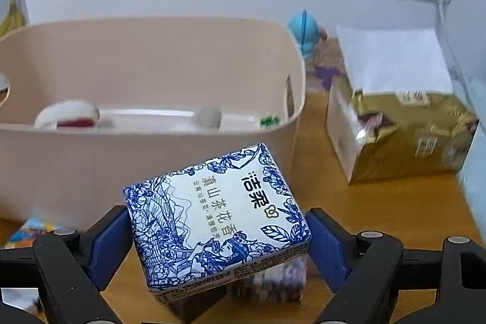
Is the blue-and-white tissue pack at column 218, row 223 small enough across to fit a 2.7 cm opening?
No.
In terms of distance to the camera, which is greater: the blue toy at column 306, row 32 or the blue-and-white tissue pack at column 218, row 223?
The blue toy is deeper.
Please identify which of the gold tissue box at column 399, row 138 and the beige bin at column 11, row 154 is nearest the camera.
The beige bin, by the look of it.
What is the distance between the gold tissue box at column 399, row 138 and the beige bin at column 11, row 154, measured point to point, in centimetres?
approx 31.1 cm
